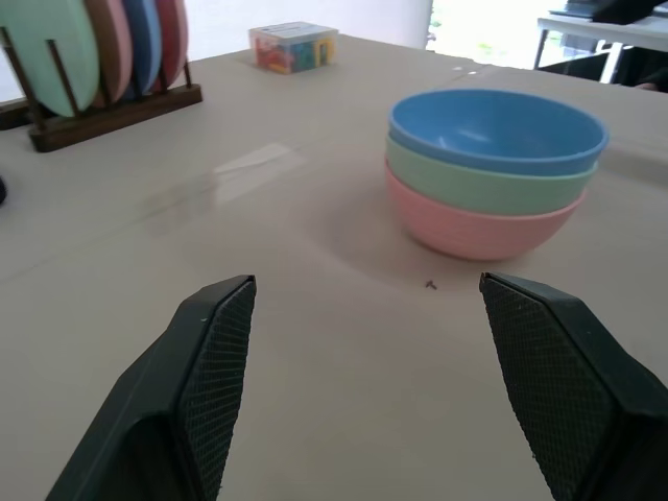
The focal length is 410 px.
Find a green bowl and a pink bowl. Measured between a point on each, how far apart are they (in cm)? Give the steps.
Green bowl: at (482, 188), depth ≈ 22.4 cm
Pink bowl: at (475, 229), depth ≈ 23.8 cm
Difference across the image ≈ 2.1 cm
Depth difference = 23.8 − 22.4 = 1.4 cm
Total distance = √(difference across the image² + depth difference²) = √(2.1² + 1.4²) = 2.5 cm
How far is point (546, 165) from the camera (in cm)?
21.4
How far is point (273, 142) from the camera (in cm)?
45.2
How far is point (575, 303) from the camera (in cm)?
7.6
